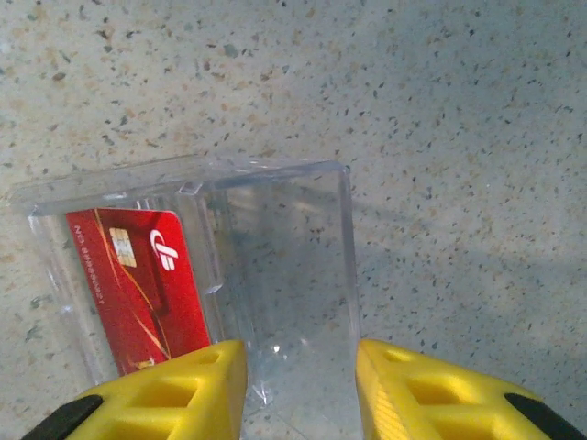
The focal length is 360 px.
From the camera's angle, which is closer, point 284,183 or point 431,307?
point 284,183

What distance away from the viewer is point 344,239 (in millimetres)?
156

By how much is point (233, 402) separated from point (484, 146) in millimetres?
157

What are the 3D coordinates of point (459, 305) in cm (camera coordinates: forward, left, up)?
(18.9, -8.7, -4.3)

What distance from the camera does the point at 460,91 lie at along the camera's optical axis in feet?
0.516

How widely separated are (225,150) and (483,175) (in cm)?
12.4

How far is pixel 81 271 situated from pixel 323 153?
0.099 m

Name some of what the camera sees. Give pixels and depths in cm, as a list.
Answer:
- red credit card (138, 285): 9.7 cm

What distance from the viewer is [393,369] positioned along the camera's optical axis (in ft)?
0.234

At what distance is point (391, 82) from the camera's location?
14.6cm

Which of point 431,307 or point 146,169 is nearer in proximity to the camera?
point 146,169

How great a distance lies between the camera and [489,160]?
172mm

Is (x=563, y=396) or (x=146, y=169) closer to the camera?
(x=146, y=169)

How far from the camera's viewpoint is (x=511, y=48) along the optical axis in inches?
6.31

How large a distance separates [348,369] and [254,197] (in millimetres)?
99

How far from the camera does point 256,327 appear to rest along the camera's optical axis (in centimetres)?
15.2

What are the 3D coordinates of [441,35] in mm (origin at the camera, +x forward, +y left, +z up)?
(148, -61, 78)

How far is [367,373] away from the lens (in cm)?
7.8
